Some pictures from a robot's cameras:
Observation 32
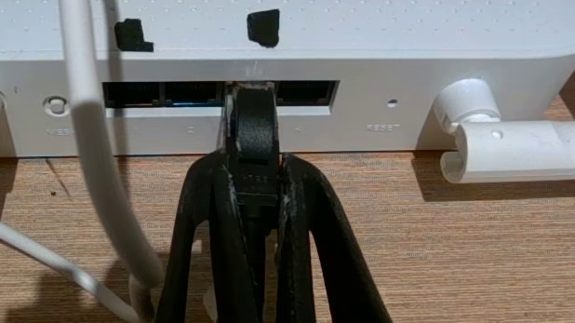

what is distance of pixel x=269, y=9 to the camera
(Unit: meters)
approximately 0.147m
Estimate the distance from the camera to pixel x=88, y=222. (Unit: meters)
approximately 0.142m
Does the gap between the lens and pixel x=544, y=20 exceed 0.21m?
no
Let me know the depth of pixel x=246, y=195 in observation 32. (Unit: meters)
approximately 0.113m
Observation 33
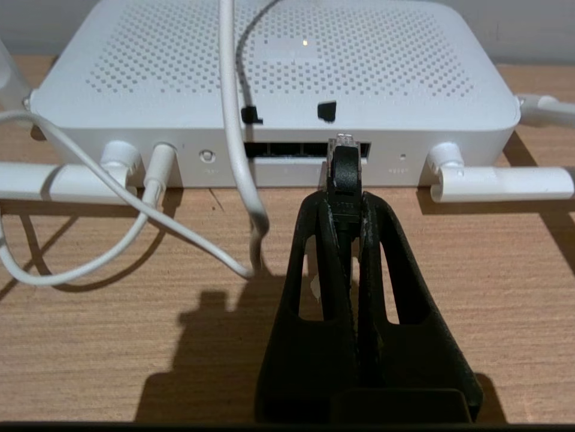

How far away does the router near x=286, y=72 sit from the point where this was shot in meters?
approximately 0.172m
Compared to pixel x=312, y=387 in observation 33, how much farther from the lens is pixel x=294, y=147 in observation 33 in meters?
approximately 0.099m
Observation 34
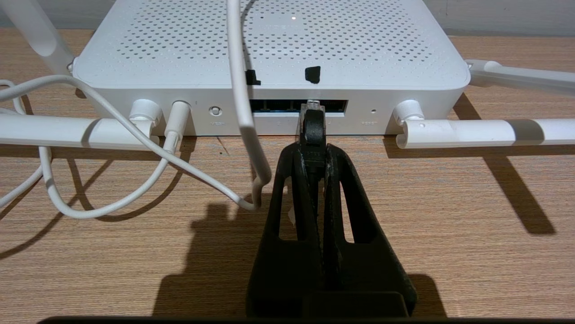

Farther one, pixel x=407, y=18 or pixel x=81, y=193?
pixel x=407, y=18
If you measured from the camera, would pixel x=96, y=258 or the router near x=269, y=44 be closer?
pixel x=96, y=258
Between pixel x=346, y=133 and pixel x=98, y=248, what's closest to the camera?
pixel x=98, y=248
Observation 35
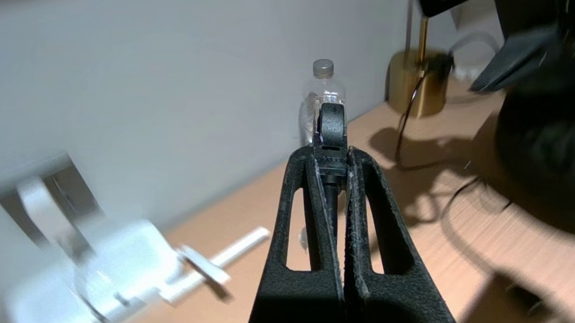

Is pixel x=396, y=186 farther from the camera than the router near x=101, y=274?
yes
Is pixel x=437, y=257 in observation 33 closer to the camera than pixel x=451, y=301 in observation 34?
no
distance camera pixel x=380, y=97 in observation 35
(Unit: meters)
approximately 0.809m
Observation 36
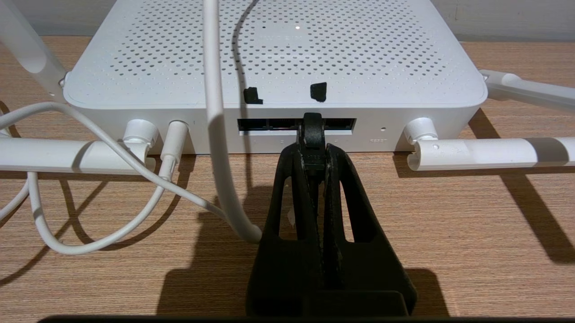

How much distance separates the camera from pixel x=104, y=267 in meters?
approximately 0.119m
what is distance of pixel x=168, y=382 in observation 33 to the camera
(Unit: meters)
approximately 0.124m
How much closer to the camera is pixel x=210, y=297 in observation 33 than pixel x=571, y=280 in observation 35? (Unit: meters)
0.321m
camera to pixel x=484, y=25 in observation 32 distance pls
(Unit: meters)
approximately 0.154m
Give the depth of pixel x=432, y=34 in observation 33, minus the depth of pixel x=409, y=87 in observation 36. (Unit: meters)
0.058m
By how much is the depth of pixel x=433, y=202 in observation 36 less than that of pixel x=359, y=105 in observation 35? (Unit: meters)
0.634m
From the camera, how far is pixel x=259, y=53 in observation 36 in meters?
approximately 0.149m
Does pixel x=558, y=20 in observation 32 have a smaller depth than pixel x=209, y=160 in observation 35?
yes
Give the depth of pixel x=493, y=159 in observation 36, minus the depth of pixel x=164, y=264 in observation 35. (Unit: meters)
-0.377m
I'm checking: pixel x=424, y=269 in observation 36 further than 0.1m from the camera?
yes
